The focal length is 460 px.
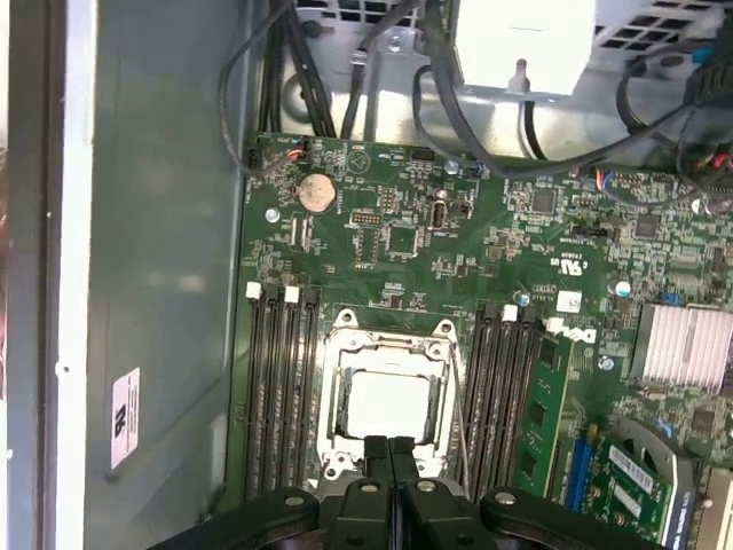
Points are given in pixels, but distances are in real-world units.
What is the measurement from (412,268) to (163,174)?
138mm

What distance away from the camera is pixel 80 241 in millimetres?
104

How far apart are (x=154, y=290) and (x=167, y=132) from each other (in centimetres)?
5.6

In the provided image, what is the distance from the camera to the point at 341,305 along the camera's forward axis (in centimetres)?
25.4

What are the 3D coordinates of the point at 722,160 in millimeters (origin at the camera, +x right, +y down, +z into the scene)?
(186, -62, 233)

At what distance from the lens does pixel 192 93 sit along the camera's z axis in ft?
0.574

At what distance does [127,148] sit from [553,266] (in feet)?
0.694

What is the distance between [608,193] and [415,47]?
0.423 feet

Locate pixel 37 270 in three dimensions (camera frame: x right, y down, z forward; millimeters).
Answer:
(-75, -2, 103)

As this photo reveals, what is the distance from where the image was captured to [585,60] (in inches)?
6.26

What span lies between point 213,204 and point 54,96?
11.3cm

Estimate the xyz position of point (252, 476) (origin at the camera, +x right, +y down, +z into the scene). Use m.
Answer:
(-0.066, 0.115, 0.266)

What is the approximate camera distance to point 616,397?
257 millimetres

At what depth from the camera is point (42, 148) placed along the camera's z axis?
0.329 feet

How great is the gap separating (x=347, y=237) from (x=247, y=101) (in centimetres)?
8.9

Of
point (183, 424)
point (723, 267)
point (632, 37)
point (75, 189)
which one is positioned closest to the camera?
point (75, 189)

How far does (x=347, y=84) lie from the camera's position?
25.6 centimetres

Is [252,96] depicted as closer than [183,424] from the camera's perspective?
No

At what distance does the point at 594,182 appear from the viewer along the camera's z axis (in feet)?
0.797

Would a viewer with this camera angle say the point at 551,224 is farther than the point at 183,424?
Yes

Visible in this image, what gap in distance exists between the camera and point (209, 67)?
18.7cm

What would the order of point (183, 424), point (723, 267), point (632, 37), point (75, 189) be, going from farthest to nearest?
point (723, 267) → point (632, 37) → point (183, 424) → point (75, 189)

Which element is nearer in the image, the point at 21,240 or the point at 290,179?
the point at 21,240
